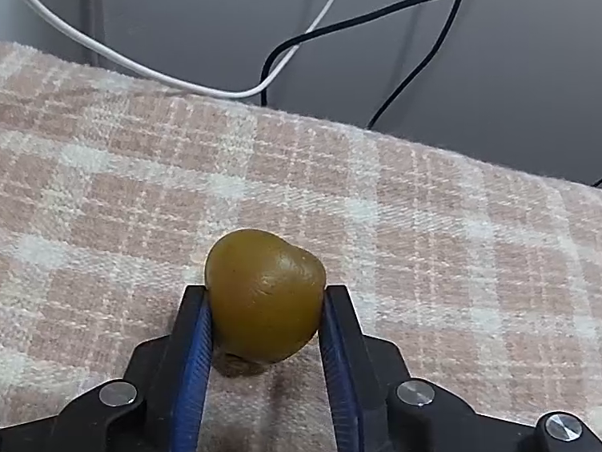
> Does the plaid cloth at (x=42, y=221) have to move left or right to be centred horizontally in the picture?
right
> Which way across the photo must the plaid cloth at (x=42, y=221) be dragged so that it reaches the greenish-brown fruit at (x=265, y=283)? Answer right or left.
right
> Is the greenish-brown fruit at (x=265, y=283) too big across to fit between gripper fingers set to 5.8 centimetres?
no
